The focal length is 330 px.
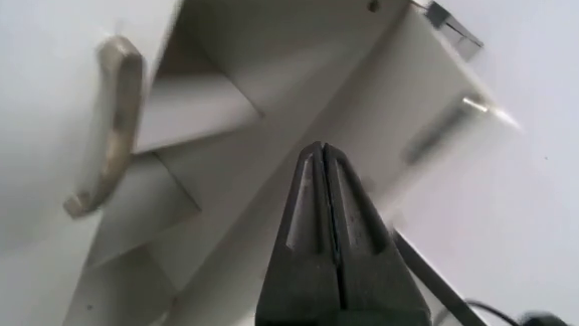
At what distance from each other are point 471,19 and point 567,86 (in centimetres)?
25.3

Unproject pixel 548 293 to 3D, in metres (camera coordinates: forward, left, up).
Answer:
(0.815, -0.660, -0.332)

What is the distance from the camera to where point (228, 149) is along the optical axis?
36.4cm

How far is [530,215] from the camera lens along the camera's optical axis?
802mm

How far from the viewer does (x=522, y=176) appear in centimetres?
79.7

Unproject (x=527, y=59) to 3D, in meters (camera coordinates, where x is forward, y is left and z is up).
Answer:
(0.730, -0.535, 0.232)

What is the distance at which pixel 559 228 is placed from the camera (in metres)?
0.773

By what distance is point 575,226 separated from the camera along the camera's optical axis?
0.756 meters

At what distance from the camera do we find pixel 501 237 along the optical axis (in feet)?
2.751

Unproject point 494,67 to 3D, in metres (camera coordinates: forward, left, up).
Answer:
(0.766, -0.481, 0.224)

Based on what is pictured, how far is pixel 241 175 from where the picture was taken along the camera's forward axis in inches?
14.18

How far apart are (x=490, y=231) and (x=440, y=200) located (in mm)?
144

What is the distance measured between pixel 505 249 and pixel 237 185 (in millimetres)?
805

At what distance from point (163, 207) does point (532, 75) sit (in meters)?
0.822

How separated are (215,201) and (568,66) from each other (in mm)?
800

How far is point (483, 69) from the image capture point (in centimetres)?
78.3

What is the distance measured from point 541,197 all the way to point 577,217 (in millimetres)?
82

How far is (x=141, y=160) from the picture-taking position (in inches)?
14.79
